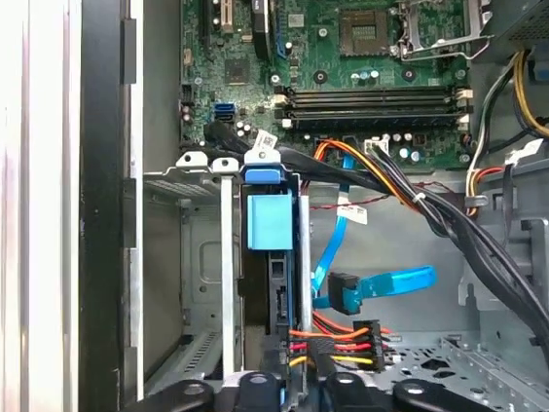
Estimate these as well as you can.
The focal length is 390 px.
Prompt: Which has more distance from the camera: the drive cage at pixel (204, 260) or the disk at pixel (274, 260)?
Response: The drive cage lies farther out.

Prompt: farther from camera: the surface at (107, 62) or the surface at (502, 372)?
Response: Looks like the surface at (502, 372).

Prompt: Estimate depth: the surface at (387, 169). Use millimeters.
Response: About 276 millimetres from the camera.

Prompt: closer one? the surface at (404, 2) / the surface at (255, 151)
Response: Should be the surface at (255, 151).

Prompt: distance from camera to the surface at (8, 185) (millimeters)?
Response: Maybe 352 millimetres.

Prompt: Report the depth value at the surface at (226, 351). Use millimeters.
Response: 185 millimetres, roughly.

